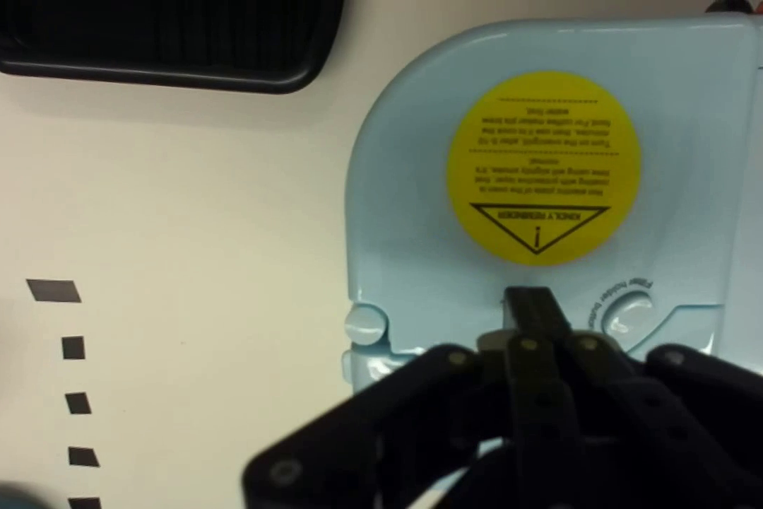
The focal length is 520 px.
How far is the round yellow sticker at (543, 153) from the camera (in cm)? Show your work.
Actual span ≈ 6.4 cm
Opposite edges: (543, 71), (543, 264)
Span in pixels = 264 − 71 = 193 px
Distance = focal length × actual span ÷ span in pixels = 520 × 6.4 ÷ 193 = 17.2 cm
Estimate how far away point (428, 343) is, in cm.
19.0
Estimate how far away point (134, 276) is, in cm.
39.9
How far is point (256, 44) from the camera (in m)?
0.346
